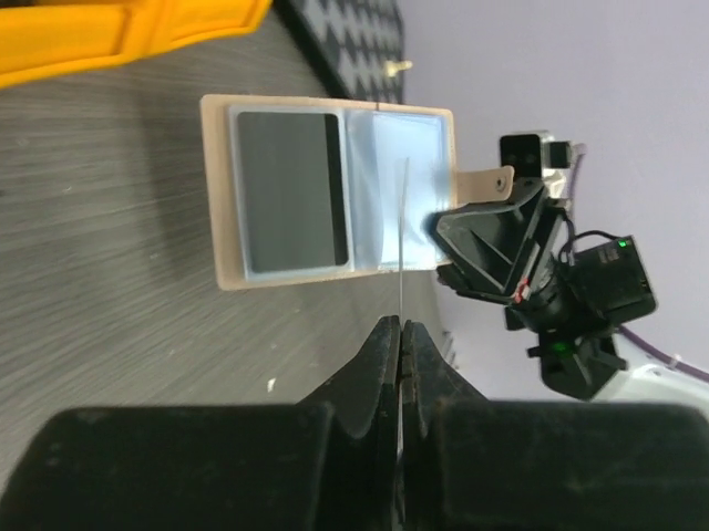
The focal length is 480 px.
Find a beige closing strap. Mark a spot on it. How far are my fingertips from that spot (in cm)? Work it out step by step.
Where the fingertips would meet: at (396, 325), depth ≈ 14.9 cm
Beige closing strap: at (483, 187), depth ≈ 31.6 cm
Forward = object depth − fingertip depth = 31.6 − 14.9 = 16.7 cm
Right of the fingertips ≈ 5.4 cm
Down from the fingertips ≈ -7.1 cm
Straight-line distance = √(forward² + right² + down²) = √(16.7² + 5.4² + (-7.1)²) = 18.9 cm
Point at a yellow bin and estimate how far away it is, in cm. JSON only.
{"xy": [17, 44], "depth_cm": 15.8}
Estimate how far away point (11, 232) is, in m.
0.188
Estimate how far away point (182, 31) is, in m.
0.241
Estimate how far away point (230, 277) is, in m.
0.252
